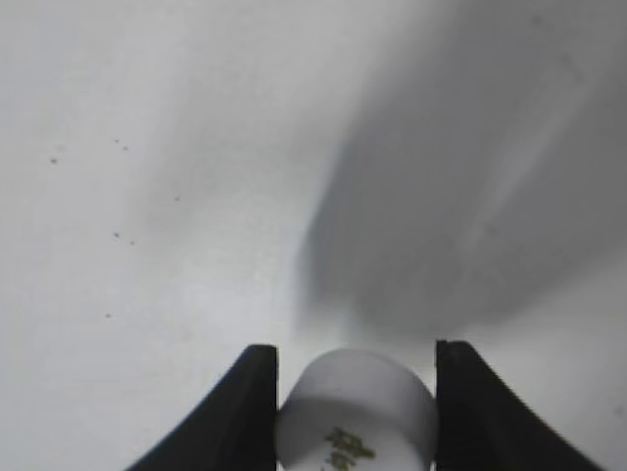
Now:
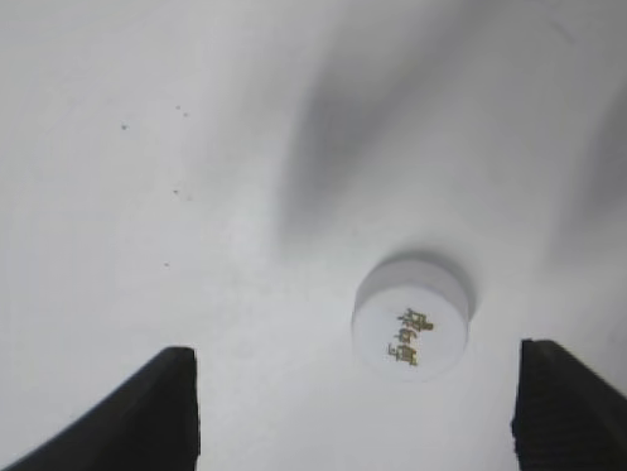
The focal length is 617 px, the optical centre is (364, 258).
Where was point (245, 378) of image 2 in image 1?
hidden
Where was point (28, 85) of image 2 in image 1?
out of view
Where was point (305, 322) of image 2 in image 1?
hidden
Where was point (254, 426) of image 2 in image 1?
out of view
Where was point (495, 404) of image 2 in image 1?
out of view
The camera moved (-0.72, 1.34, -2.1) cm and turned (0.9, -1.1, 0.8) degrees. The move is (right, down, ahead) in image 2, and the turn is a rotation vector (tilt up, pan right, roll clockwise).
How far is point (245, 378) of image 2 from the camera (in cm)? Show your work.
Same point in image 1: hidden, so can't triangulate
Depth by eye ≈ 17.0 cm
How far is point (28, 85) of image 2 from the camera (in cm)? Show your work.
Same point in image 1: out of view, so can't triangulate
Depth by eye ≈ 14.2 cm
